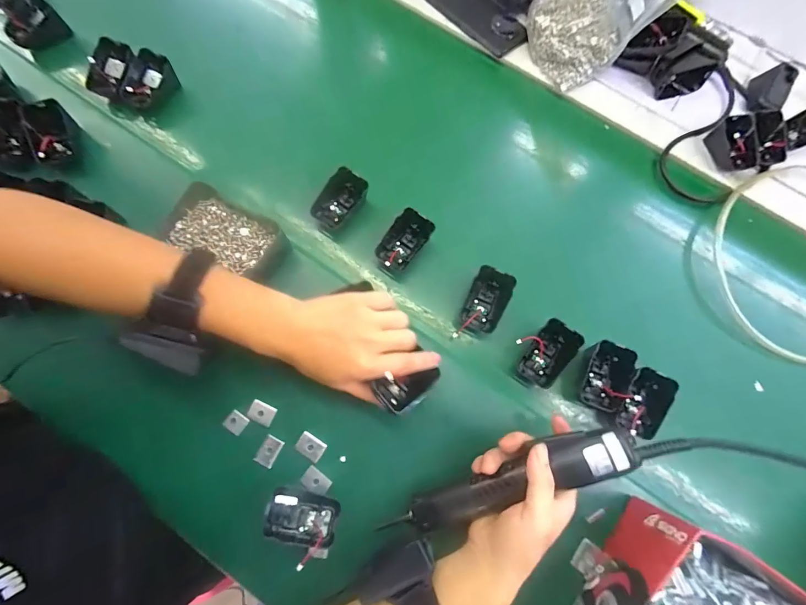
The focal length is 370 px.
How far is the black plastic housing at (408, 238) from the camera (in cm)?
44.0
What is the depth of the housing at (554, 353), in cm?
40.9
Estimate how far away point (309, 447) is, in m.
0.384
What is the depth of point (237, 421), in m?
0.386
